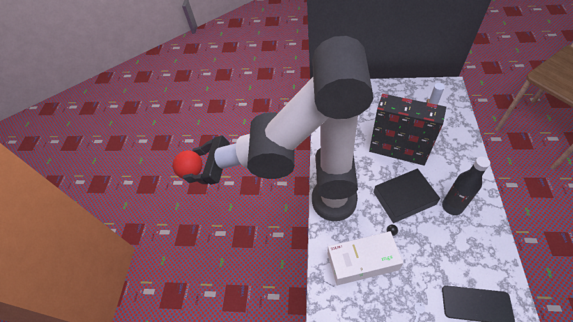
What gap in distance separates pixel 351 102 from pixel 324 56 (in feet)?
0.311

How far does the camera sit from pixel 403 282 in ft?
2.965

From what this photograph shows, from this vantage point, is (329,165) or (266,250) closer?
(329,165)

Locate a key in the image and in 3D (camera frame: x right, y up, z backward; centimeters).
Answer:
(419, 310), at (32.8, -36.9, -86.2)

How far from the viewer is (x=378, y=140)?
1.074m

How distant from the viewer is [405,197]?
0.991m

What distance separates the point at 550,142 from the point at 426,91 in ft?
4.881

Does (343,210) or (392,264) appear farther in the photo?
(343,210)

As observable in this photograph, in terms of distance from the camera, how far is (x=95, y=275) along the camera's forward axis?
1.682 m

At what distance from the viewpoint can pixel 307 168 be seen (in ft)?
7.359

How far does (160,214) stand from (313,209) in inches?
55.48

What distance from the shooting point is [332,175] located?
0.850m

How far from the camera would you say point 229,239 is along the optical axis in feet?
6.615

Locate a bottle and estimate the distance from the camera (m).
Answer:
(465, 187), 0.879 m

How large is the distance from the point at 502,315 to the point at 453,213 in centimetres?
27.2

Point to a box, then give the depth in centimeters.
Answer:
(406, 195), 99.4 centimeters

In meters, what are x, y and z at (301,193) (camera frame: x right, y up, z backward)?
(0.092, -0.202, -2.143)

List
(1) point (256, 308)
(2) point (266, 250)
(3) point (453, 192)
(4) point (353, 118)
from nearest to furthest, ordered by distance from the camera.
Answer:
(4) point (353, 118), (3) point (453, 192), (1) point (256, 308), (2) point (266, 250)

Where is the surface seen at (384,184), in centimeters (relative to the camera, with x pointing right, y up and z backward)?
(28.7, -7.0, -102.0)

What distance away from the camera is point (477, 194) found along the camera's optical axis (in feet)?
3.356
